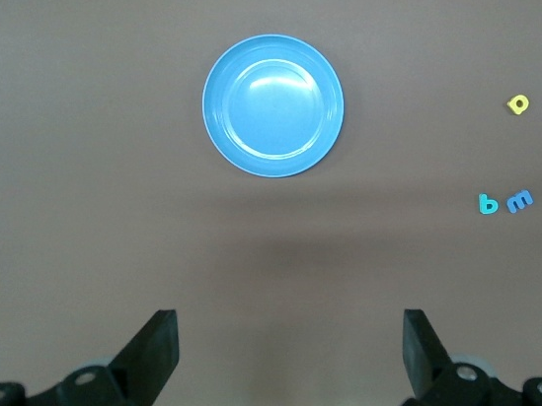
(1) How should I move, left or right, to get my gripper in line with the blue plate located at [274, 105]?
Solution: left
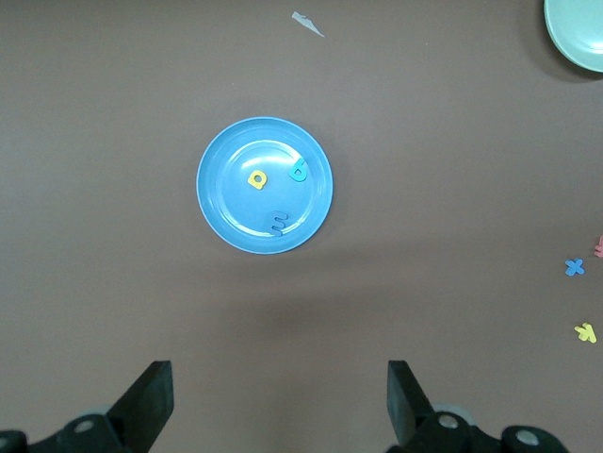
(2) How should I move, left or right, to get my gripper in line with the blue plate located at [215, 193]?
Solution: left
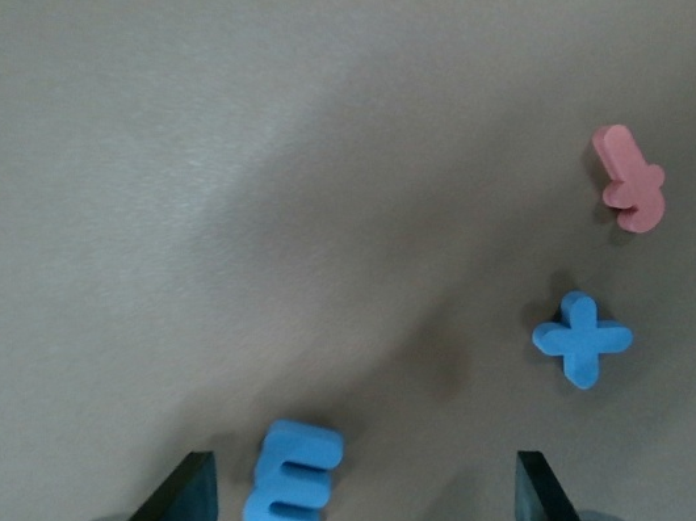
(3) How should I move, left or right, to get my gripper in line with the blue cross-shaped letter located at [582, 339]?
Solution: right
